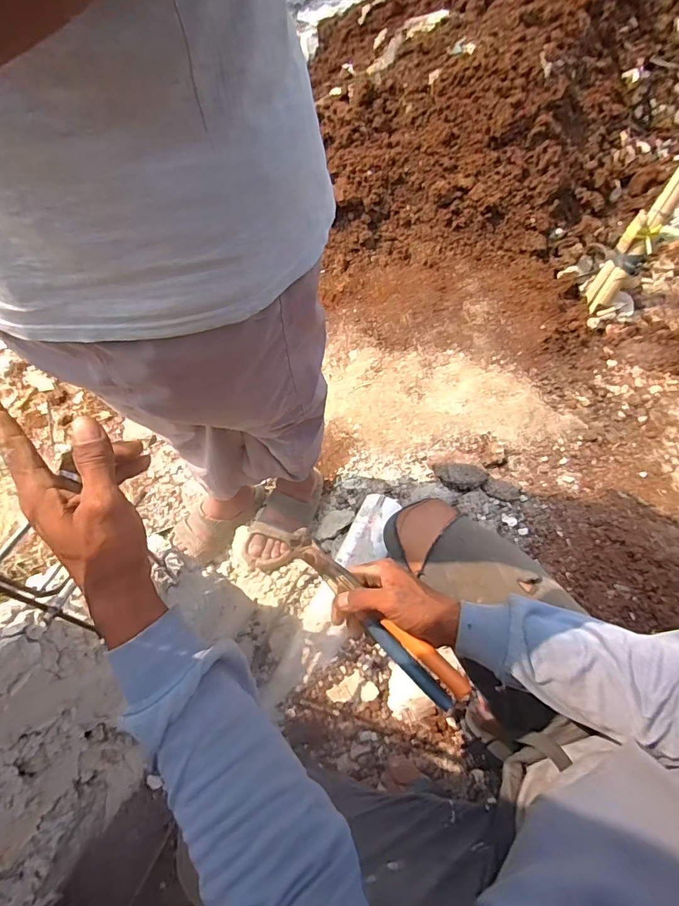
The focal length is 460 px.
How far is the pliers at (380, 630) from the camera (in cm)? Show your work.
Opposite edges: (299, 540), (464, 704)
Physical size across the line of sight ≈ 23.3 cm
Size in pixels = sqrt((464 - 299)^2 + (704 - 540)^2) = 233 px
Depth = focal length * physical size / size in pixels = 460 * 23.3 / 233 = 46.0 cm
